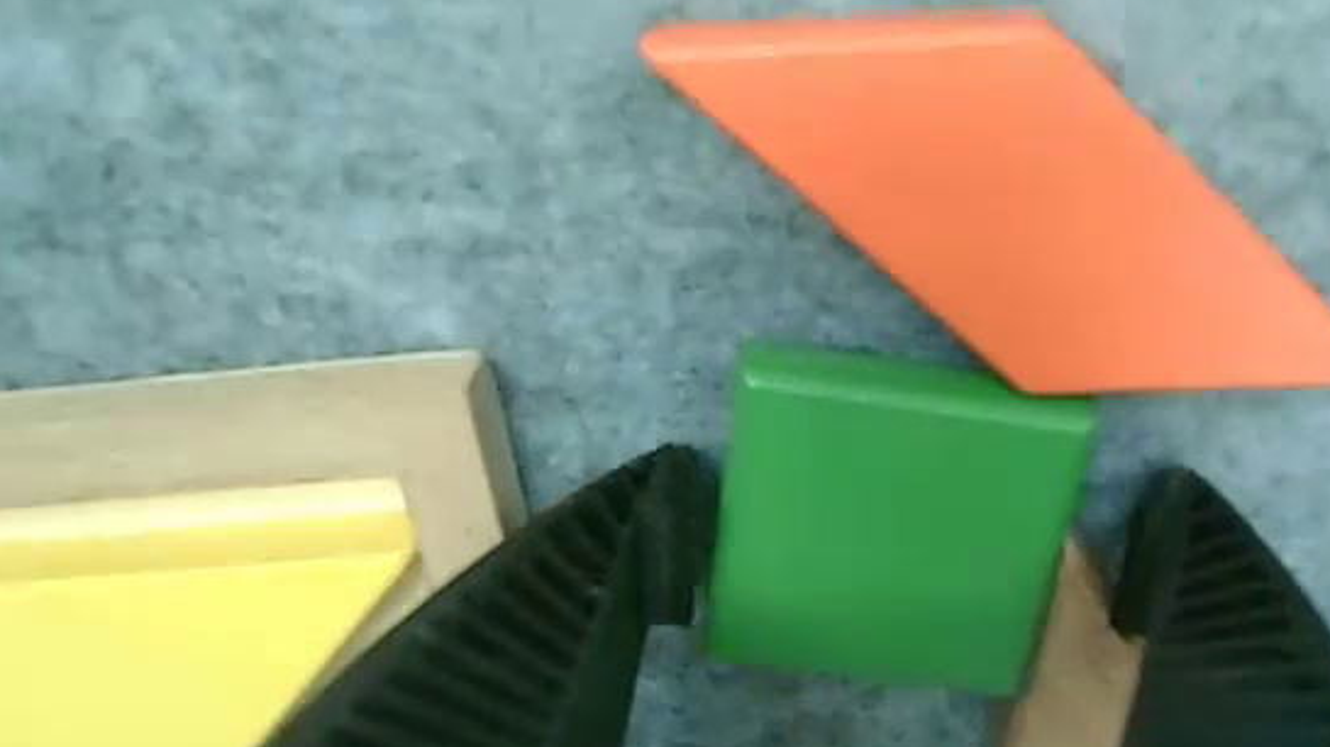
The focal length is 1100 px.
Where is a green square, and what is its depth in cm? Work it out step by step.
Location: (894, 521)
Edges: (720, 496), (1063, 547)
Size in pixels = √((1063 - 720)² + (547 - 496)²) = 347 px
Actual size ≈ 3.5 cm
Depth = focal length × actual size / size in pixels = 1100 × 3.5 / 347 = 11.1 cm
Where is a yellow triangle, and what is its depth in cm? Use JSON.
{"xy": [152, 653], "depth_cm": 12.1}
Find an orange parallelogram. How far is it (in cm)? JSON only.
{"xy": [1016, 201], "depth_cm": 9.7}
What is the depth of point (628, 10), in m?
0.101
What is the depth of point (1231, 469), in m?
0.119
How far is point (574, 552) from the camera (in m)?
0.105
